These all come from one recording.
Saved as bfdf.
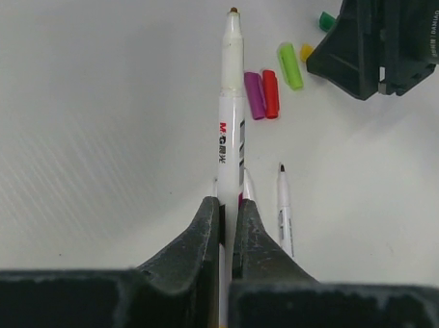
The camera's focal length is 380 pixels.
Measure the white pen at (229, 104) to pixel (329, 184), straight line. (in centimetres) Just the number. 21.6
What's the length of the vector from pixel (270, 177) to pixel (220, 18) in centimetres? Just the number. 14.8
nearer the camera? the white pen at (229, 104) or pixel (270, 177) white pen at (229, 104)
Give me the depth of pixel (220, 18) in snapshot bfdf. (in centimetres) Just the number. 33.3
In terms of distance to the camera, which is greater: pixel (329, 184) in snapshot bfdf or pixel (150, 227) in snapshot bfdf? pixel (329, 184) in snapshot bfdf
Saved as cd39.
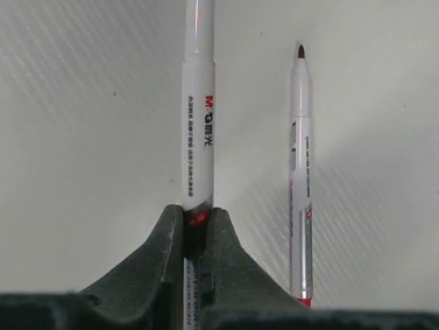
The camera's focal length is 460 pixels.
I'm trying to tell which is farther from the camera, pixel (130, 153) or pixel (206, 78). pixel (130, 153)
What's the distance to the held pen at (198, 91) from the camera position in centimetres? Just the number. 13.2
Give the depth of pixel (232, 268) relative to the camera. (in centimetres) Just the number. 9.3
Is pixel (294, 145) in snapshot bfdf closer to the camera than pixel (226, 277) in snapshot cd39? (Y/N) N
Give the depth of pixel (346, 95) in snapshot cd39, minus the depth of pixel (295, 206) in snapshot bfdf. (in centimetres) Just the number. -7.4
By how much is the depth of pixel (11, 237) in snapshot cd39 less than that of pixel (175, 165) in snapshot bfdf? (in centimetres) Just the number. 8.1
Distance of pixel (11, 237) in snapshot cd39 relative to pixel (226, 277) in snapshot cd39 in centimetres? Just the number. 15.7
